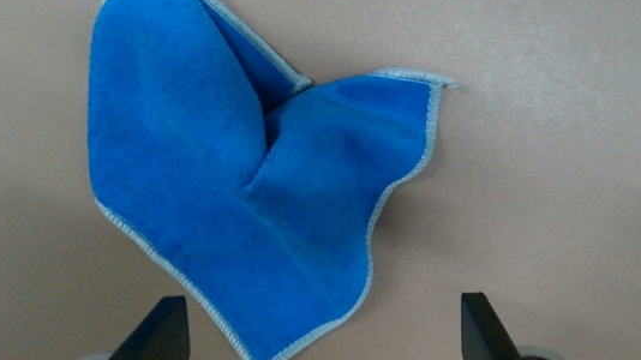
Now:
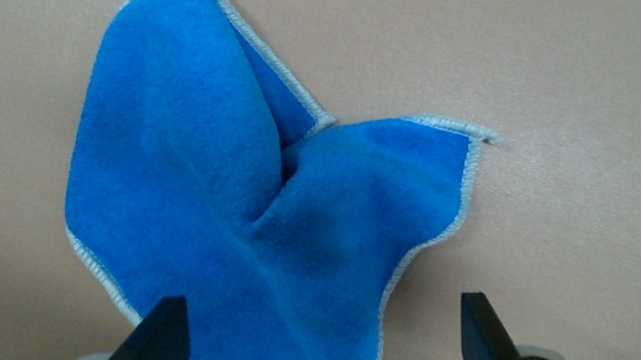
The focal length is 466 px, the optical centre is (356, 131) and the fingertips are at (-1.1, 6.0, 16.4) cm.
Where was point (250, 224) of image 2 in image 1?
[244, 187]
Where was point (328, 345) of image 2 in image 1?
[325, 271]
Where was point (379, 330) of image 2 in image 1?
[368, 254]
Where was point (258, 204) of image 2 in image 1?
[249, 170]
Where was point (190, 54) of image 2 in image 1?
[172, 44]
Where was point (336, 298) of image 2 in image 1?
[325, 235]
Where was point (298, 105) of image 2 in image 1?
[276, 71]
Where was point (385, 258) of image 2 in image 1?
[366, 196]
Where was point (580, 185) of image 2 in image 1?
[531, 116]
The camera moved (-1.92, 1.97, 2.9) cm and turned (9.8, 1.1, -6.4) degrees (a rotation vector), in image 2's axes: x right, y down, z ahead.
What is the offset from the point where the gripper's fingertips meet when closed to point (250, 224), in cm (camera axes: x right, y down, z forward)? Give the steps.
In image 1: (244, 187)
Lens distortion: small
Without the rotation = (244, 187) rotated by (-9.8, -1.1, 6.4) degrees = (220, 257)
Parallax in y = 257 - 224 = 33 px
Pixels from centre = 257 - 131 = 126 px
Depth = (focal length × move down - pixels from centre × move ahead) / parallax = (466 × 1.97 - 126 × 2.9) / 33 = (918.02 - 365.4) / 33 = 552.62 / 33 = 16.7 cm
Right of the camera = (x - centre x) × depth / focal length = (250 - 356) × 16.7 / 466 = -3.8 cm
Down from the camera = (y - centre y) × depth / focal length = (224 - 131) × 16.7 / 466 = 3.3 cm
From the fingertips = (right, down, depth) - fingertips = (-3.8, 3.3, 16.7) - (-1.1, 6.0, 16.4) = (-2.7, -2.7, 0.3) cm
Would the fingertips close on that exact spot? no
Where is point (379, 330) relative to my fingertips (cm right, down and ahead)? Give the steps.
In image 1: (368, 254)
Lens distortion: small
Without the rotation = (368, 254) rotated by (-9.8, -1.1, 6.4) degrees = (340, 344)
Parallax in x = 340 - 379 = -39 px
Pixels from centre = 340 - 356 = -16 px
Depth = (focal length × move right - pixels from centre × move ahead) / parallax = (466 × (-1.92) - (-16) × 2.9) / (-39) = (-894.72 - (-46.4)) / (-39) = -848.32 / (-39) = 21.8 cm
Right of the camera = (x - centre x) × depth / focal length = (379 - 356) × 21.8 / 466 = 1.1 cm
Down from the camera = (y - centre y) × depth / focal length = (330 - 131) × 21.8 / 466 = 9.3 cm
From the fingertips = (right, down, depth) - fingertips = (1.1, 9.3, 21.8) - (-1.1, 6.0, 16.4) = (2.2, 3.3, 5.4) cm
Would the fingertips close on that exact spot? no
